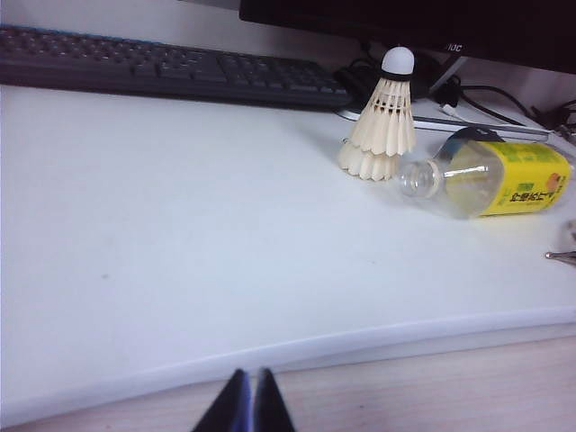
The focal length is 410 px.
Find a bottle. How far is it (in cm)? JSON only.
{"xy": [474, 179], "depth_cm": 33.4}
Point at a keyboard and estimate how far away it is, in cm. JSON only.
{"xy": [50, 58], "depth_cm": 39.2}
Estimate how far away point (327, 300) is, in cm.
24.4
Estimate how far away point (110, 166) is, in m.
0.31
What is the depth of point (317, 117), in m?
0.48
